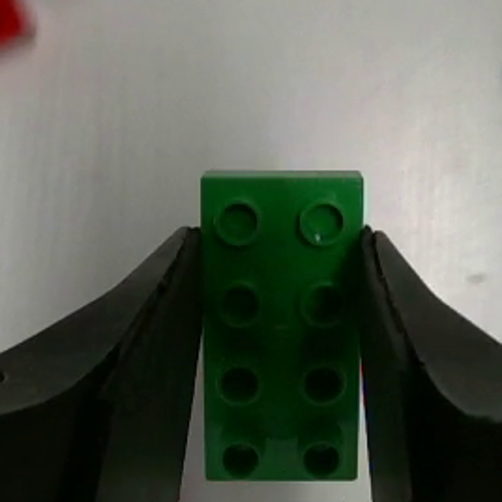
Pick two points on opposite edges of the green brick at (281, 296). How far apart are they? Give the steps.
True size: about 6.4 cm
Edge pixels: (281, 173), (281, 478)
Size in the image = 478 - 173 = 305 px
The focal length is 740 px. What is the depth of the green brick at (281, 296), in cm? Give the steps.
Depth = focal length * true size / size in the image = 740 * 6.4 / 305 = 15.5 cm
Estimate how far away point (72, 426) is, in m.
0.067
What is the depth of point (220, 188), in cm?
14.5
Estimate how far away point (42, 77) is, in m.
0.286
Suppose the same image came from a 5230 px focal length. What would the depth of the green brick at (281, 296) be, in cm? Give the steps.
Depth = focal length * true size / size in the image = 5230 * 6.4 / 305 = 109.7 cm
